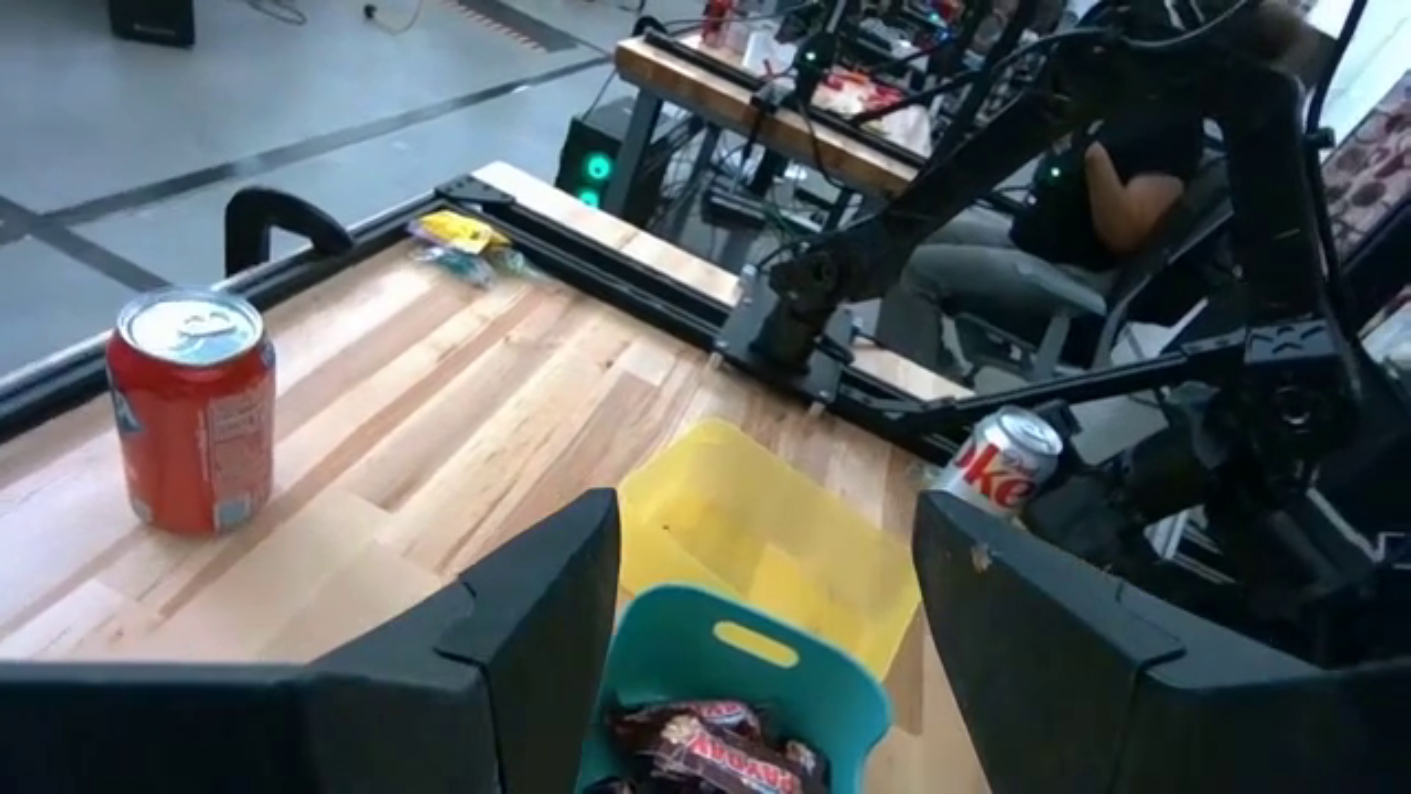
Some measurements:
<question>Quick question, how long is the red can? Tell me briefly.</question>
<answer>I'd say 12.9 cm.</answer>
<question>Estimate depth: the red can. Tell me briefly.</question>
<answer>Looks like 32.4 cm.</answer>
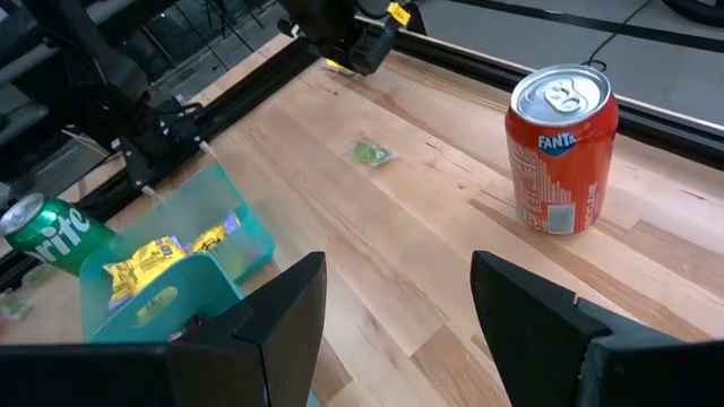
<question>Quick question, how long is the red Fanta can? Tell me briefly.</question>
<answer>I'd say 12.7 cm.</answer>
<question>Estimate depth: the small green sweet. Tell me briefly.</question>
<answer>Looks like 43.9 cm.</answer>
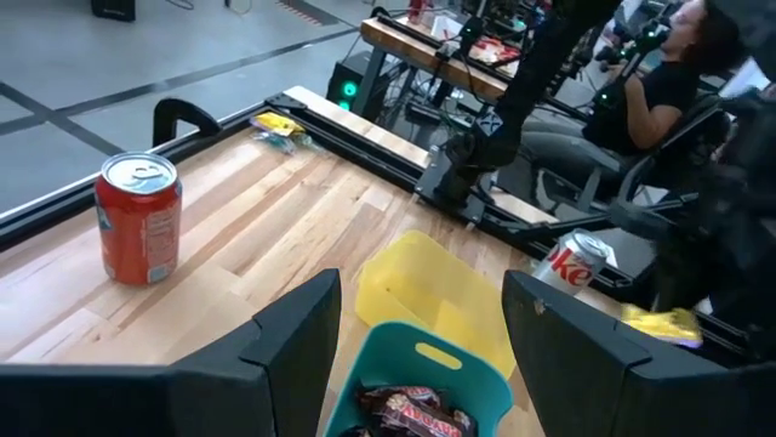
<question>Estimate depth: the red can at (138, 219). Tell me briefly.</question>
<answer>Looks like 33.0 cm.</answer>
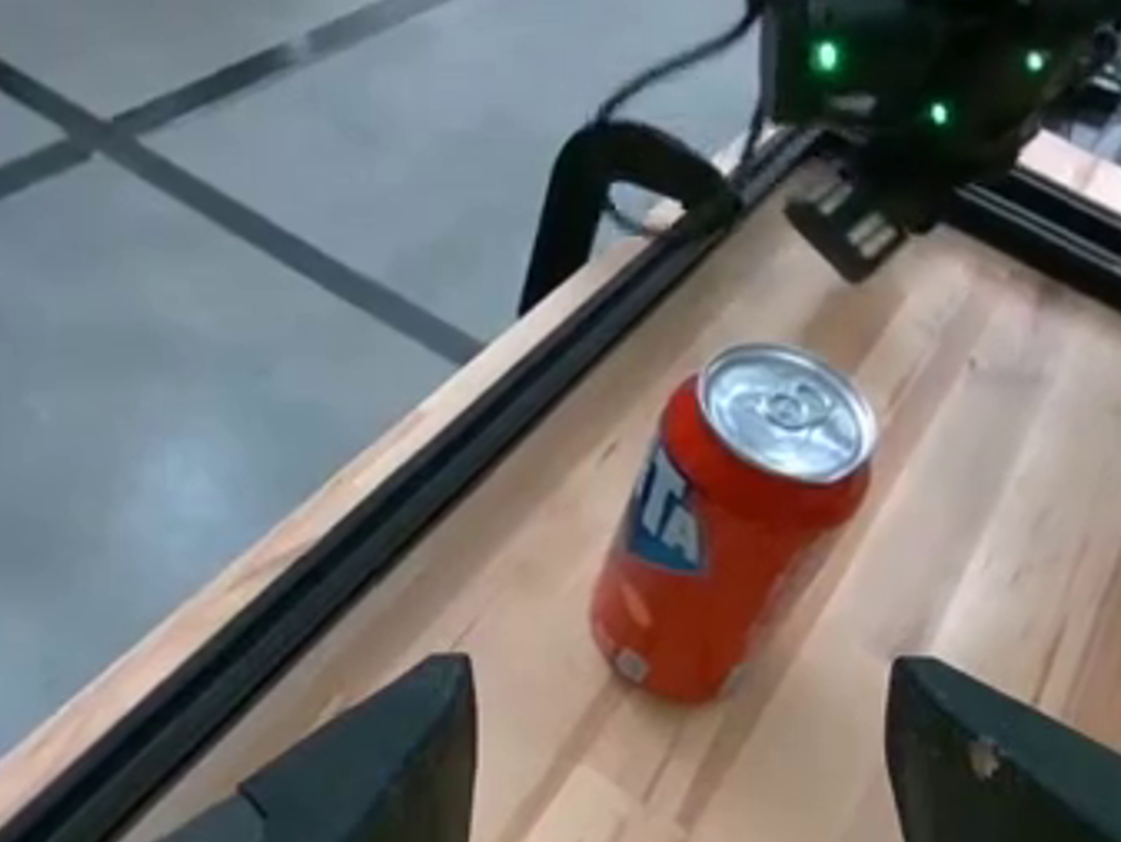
<question>Estimate depth: the red can. Tell me briefly.</question>
<answer>Looks like 30.9 cm.</answer>
